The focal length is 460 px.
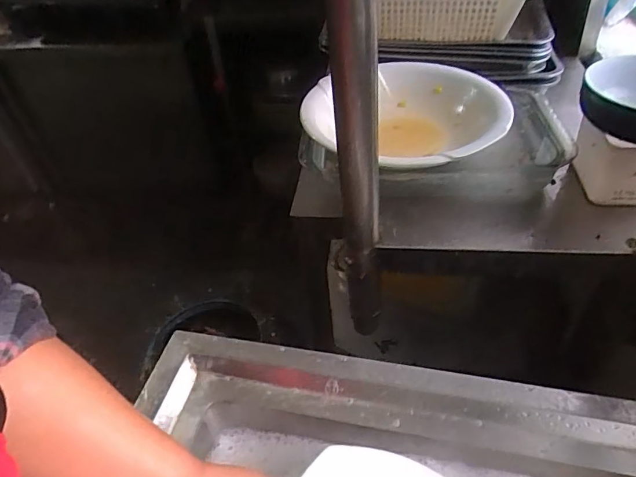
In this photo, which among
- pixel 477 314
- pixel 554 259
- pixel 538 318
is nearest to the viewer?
pixel 554 259

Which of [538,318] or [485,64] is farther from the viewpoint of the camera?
[538,318]

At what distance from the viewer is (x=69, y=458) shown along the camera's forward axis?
33.0 cm

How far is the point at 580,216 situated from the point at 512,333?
1.350 ft

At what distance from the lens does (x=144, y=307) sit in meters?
2.254

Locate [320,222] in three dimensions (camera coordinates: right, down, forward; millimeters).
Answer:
(12, -72, 2091)

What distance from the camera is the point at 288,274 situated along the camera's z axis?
2217mm

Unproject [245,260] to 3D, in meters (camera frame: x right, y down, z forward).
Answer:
(-0.349, 0.105, 2.235)

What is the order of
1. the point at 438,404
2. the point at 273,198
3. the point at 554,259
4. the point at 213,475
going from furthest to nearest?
the point at 273,198 → the point at 554,259 → the point at 438,404 → the point at 213,475

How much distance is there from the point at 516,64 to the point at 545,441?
0.584m

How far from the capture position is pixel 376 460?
438mm

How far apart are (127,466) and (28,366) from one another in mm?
104

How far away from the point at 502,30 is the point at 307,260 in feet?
4.854

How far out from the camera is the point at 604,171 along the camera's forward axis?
61.3 centimetres

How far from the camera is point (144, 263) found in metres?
2.255

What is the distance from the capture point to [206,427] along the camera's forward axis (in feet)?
1.817

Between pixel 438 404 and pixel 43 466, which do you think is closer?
pixel 43 466

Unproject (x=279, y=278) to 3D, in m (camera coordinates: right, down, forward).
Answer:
(-0.185, 0.193, 2.214)

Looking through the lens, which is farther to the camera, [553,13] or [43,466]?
[553,13]

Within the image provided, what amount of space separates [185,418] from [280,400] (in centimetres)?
11.0

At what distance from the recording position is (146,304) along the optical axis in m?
2.262

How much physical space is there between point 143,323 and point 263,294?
0.615 m

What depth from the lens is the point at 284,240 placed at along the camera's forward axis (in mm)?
2169
